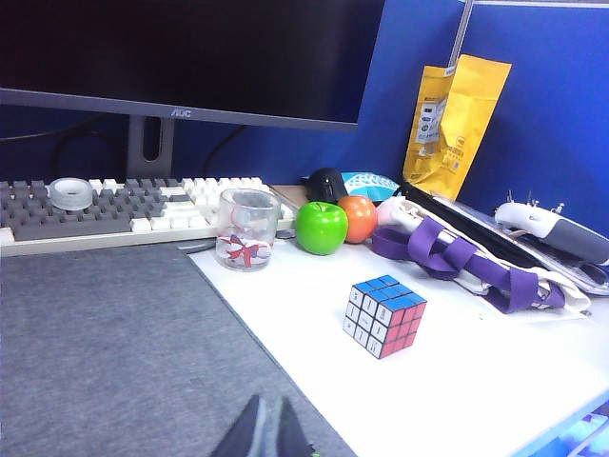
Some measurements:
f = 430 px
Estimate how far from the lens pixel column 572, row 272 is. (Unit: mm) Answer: 639
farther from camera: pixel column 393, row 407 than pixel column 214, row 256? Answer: no
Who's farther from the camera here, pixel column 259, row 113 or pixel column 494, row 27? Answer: pixel column 494, row 27
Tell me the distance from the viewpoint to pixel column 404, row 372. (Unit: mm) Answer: 426
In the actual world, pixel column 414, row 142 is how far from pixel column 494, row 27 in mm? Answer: 272
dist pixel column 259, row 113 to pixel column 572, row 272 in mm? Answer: 511
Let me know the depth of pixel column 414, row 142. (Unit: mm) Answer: 962
